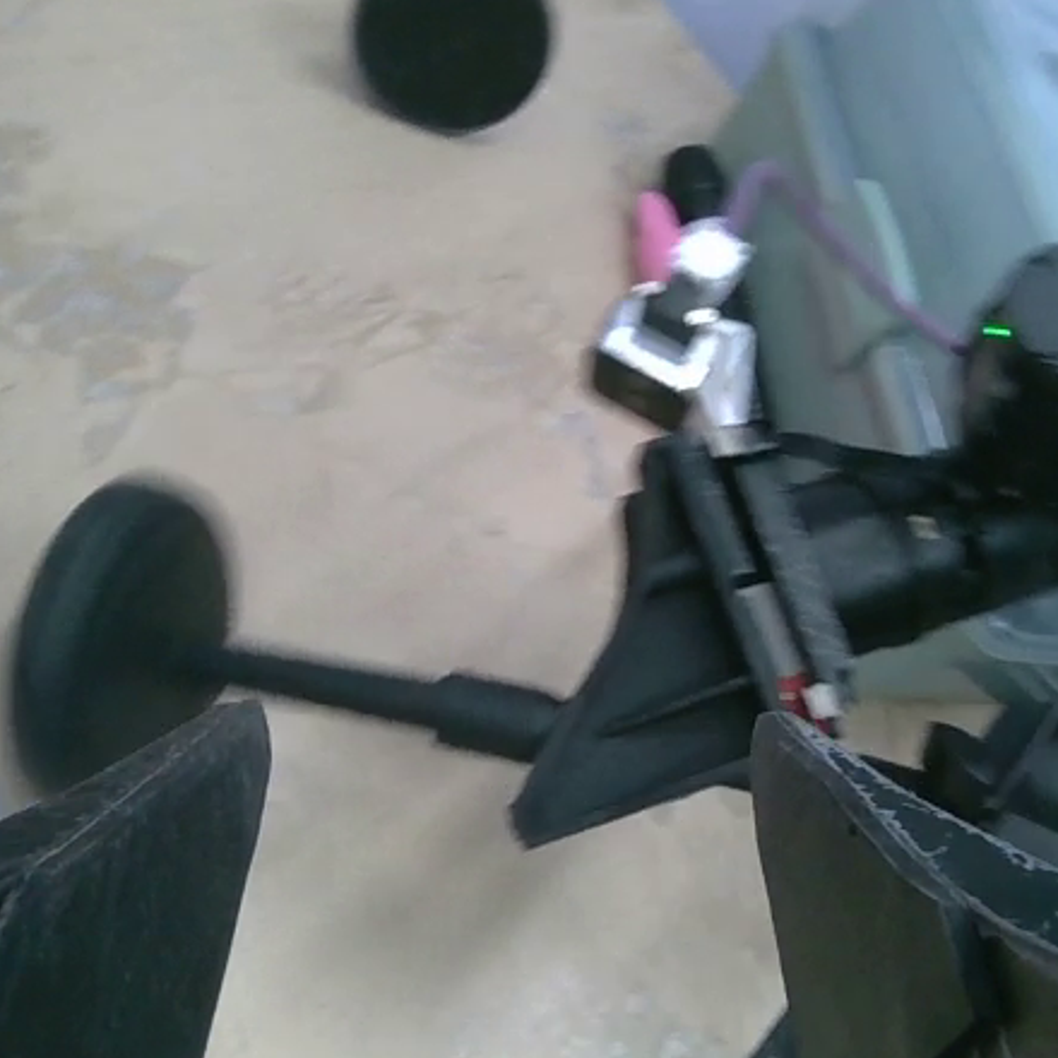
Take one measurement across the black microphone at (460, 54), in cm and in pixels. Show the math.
True span ≈ 10.4 cm
Endpoints: (354, 54), (549, 54)
Span in the image = 549 - 354 = 195 px
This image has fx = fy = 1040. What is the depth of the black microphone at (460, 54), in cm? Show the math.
Distance from the camera = focal length * true span / span in the image = 1040 * 10.4 / 195 = 55.5 cm
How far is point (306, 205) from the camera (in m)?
0.527
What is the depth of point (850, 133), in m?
0.591
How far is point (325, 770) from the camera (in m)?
0.410
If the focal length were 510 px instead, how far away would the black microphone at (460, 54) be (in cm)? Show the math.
Distance from the camera = focal length * true span / span in the image = 510 * 10.4 / 195 = 27.2 cm
